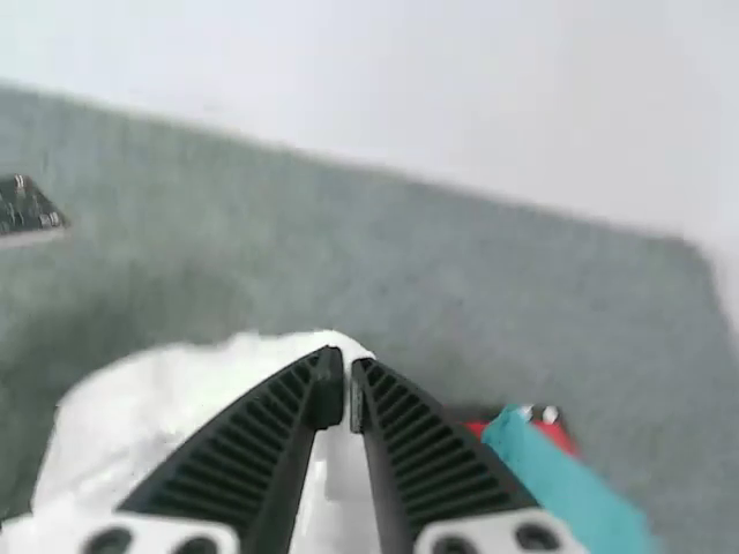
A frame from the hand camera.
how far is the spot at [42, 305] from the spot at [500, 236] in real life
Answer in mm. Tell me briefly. 413 mm or so.
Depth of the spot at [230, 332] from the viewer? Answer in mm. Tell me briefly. The spot at [230, 332] sits about 404 mm away.
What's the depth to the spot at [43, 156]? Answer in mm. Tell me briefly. Approximately 445 mm.
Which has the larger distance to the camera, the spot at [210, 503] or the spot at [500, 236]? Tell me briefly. The spot at [500, 236] sits farther back.
